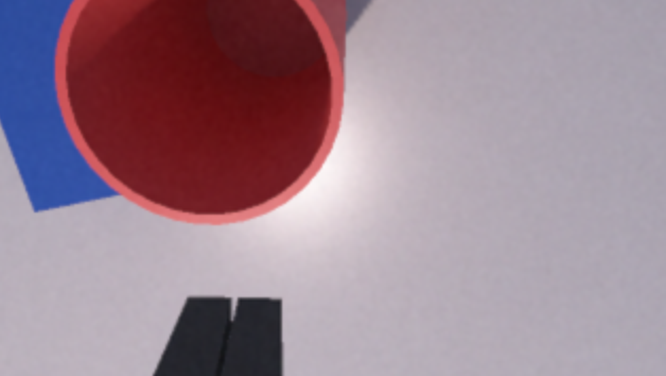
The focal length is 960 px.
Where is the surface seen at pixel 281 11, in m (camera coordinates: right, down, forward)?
(-0.019, -0.065, 0.352)

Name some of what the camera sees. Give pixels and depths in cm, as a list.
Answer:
- cup [206, 75]: 34.0 cm

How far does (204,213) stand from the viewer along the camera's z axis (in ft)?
0.878

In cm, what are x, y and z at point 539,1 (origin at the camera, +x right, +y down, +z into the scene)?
(7.4, -6.7, 34.3)

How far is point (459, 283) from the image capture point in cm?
38.7

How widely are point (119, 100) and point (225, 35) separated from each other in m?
0.082

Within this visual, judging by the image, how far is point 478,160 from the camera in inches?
14.46

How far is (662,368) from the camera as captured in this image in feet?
1.278

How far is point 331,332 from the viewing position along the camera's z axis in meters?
0.403

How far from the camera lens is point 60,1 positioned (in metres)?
0.334

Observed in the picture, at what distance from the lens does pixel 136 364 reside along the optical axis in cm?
42.0

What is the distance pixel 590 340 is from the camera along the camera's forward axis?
389 millimetres
